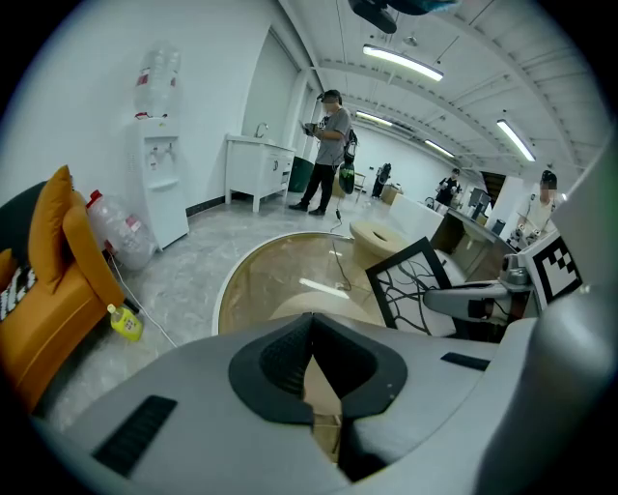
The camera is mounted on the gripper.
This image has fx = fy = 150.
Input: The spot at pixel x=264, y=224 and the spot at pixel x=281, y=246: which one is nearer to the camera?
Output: the spot at pixel x=281, y=246
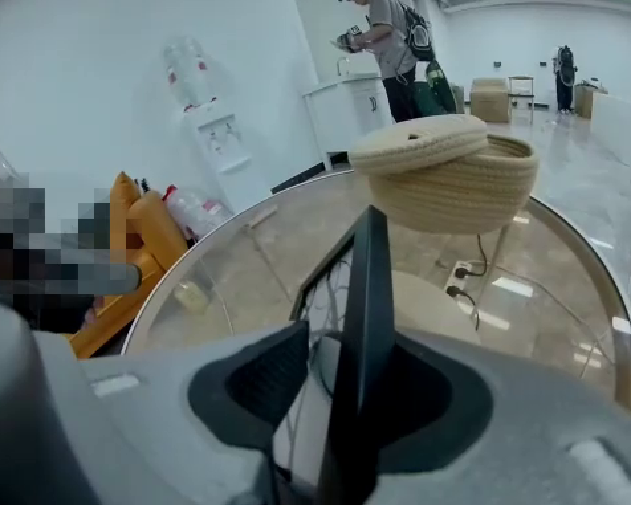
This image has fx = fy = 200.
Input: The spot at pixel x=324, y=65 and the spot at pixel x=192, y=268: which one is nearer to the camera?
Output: the spot at pixel x=192, y=268
